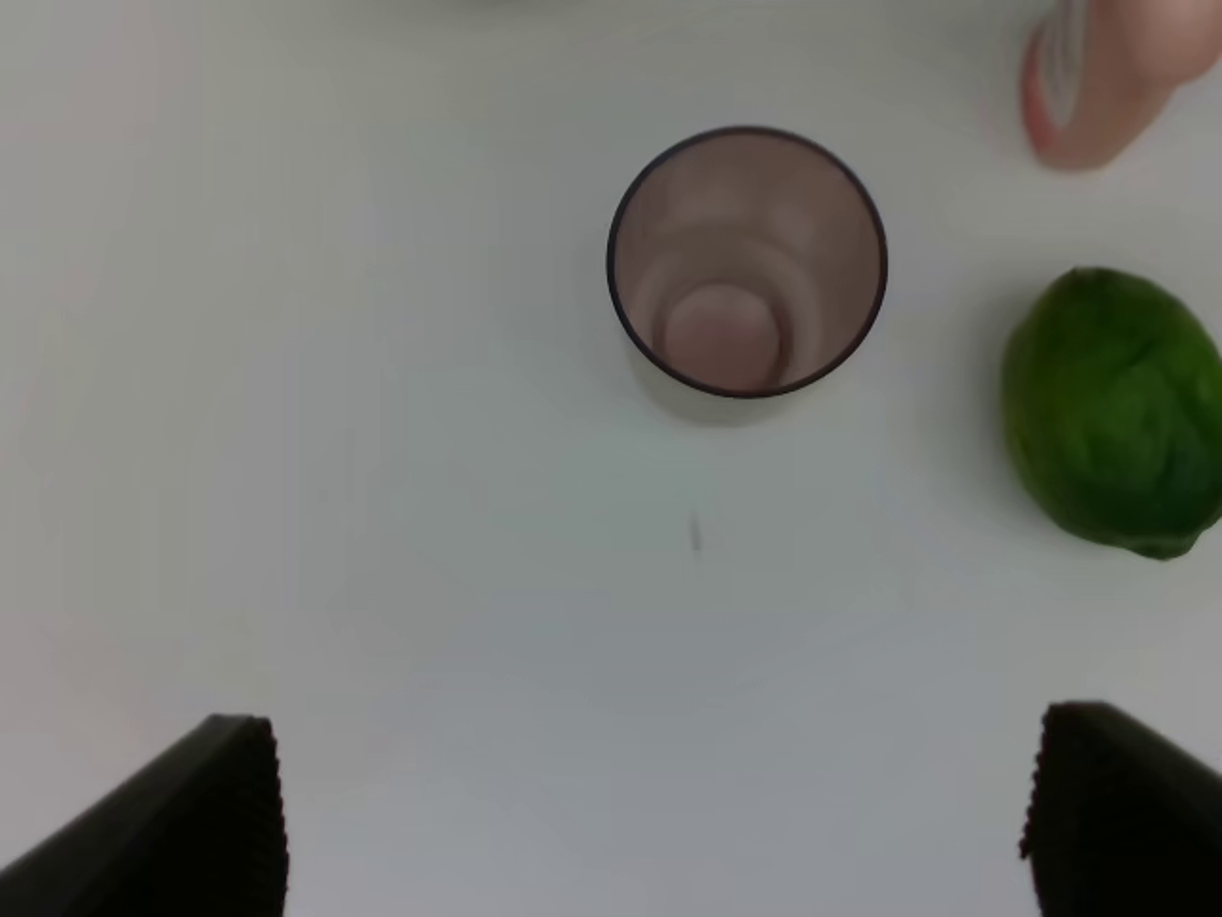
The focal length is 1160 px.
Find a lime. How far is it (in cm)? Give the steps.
Position in the image: (1112, 409)
Edges: (1110, 270), (1110, 545)
Apparent size = 545 - 270 = 275 px
Real size ~ 7.7 cm
Distance from the camera = focal length * real size / apparent size = 1160 * 7.7 / 275 = 32.5 cm
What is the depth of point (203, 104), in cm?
40.6
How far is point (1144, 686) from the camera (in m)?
0.358
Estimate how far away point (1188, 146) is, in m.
0.381
